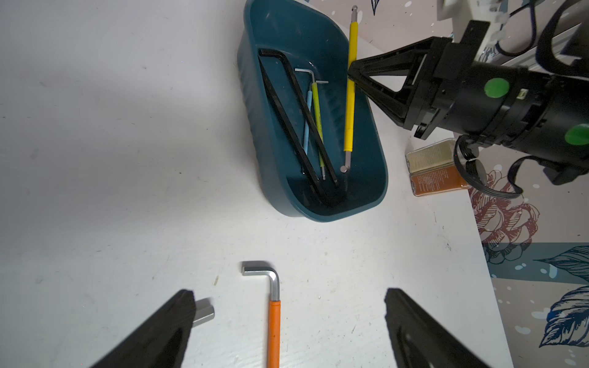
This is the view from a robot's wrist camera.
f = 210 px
Need the left-right offset of the yellow hex key near (350, 102) wrt the fingertips. Reply in plain English.
65 millimeters right, more or less.
How far forward of the tool tip is the yellow hex key near (350, 102), along the tool axis? Reply in plain English.
The yellow hex key near (350, 102): 178 millimeters.
How far from the camera would you say the light-blue hex key near (309, 102) is? Reply in plain English.
It's roughly 307 millimeters from the lens.
What's the left-right and up-down distance between where the gripper is pointing and the light-blue hex key near (309, 102)? Reply in plain English.
Translate 27 millimeters right and 46 millimeters up.
